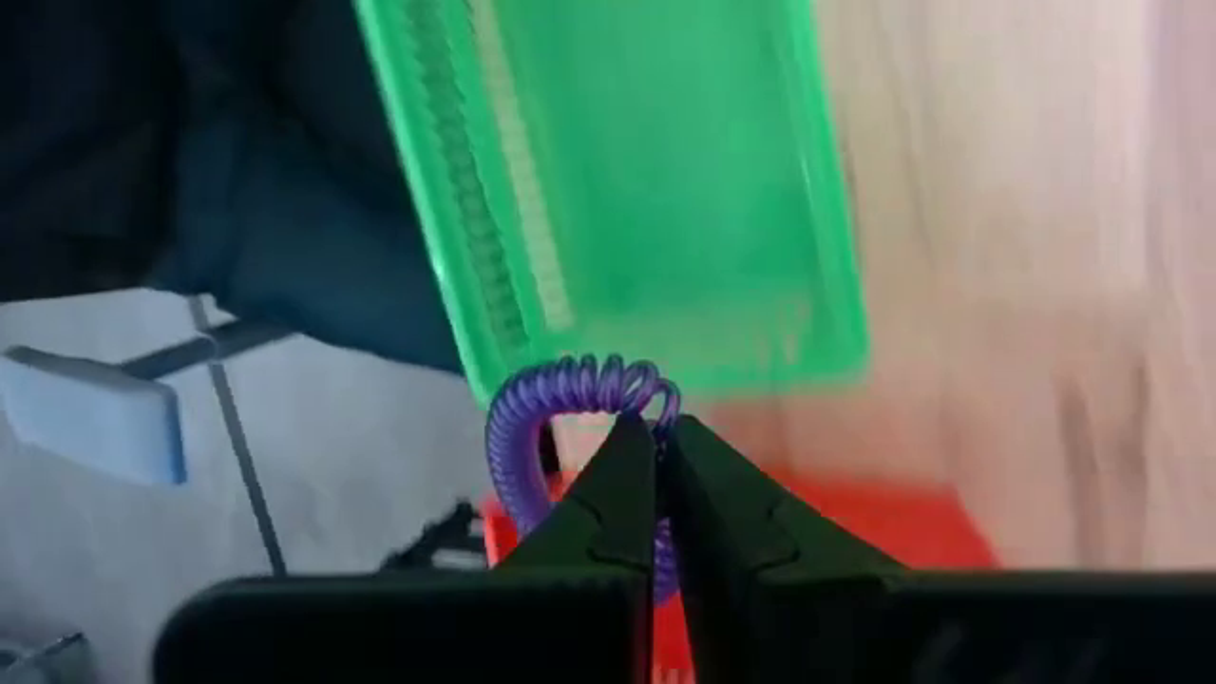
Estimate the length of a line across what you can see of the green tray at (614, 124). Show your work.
True size ≈ 12.5 cm
Edges: (417, 201), (843, 187)
Size in pixels = √((843 - 417)² + (201 - 187)²) = 426 px
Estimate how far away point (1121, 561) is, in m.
0.18
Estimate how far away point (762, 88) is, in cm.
18.4
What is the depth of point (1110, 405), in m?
0.17
